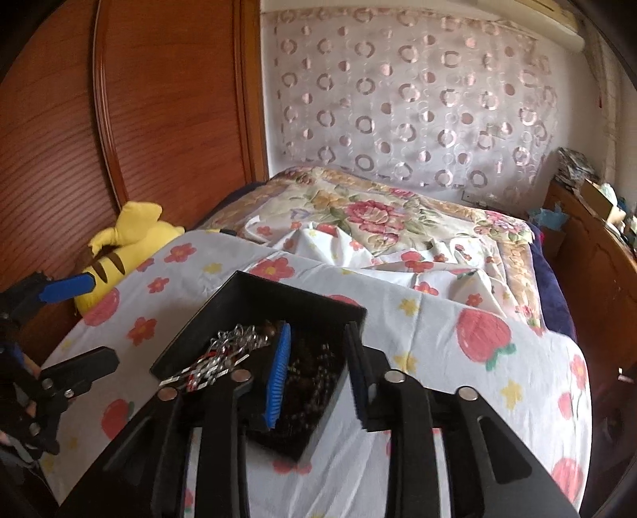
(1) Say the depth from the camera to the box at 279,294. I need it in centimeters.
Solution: 21.3 cm
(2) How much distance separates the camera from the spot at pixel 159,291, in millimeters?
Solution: 285 mm
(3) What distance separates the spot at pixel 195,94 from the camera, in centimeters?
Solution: 71.0 cm
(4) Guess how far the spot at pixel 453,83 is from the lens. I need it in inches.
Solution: 45.1 in
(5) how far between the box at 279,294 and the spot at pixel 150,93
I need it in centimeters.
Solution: 88.7 cm
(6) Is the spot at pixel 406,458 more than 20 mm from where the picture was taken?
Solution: yes
